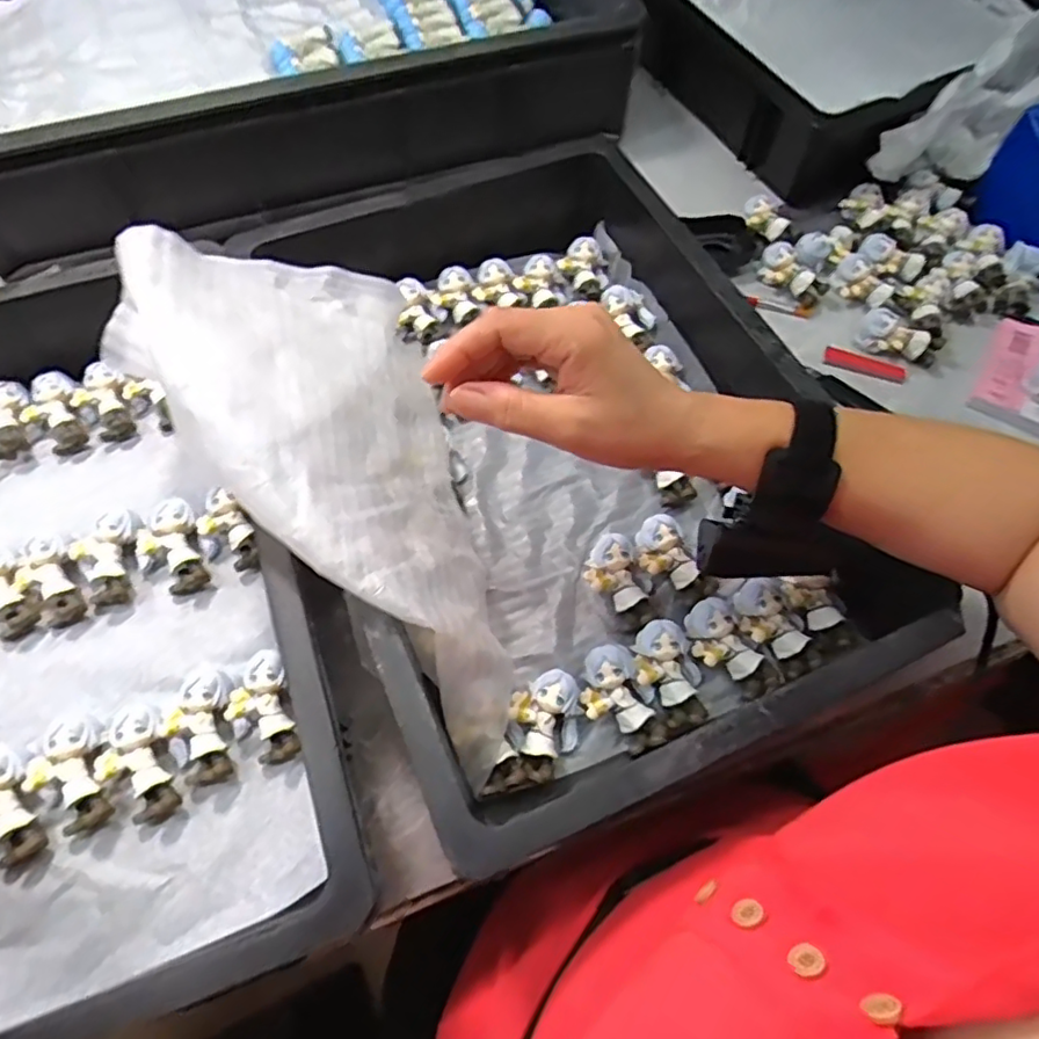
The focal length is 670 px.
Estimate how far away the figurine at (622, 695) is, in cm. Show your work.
Endpoints: (593, 648), (642, 753)
Physical size ≈ 7.0 cm
Size in the image = √((642 - 593)² + (753 - 648)²) = 116 px
Distance from the camera = focal length · physical size / size in the image = 670 · 7.0 / 116 = 40.4 cm
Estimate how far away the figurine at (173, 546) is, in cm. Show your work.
Endpoints: (164, 500), (188, 595)
Physical size ≈ 6.5 cm
Size in the image = √((188 - 164)² + (595 - 500)²) = 98 px
Distance from the camera = focal length · physical size / size in the image = 670 · 6.5 / 98 = 44.4 cm
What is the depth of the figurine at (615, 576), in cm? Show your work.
Endpoints: (598, 537), (657, 615)
Physical size ≈ 6.5 cm
Size in the image = √((657 - 598)² + (615 - 537)²) = 98 px
Distance from the camera = focal length · physical size / size in the image = 670 · 6.5 / 98 = 44.4 cm
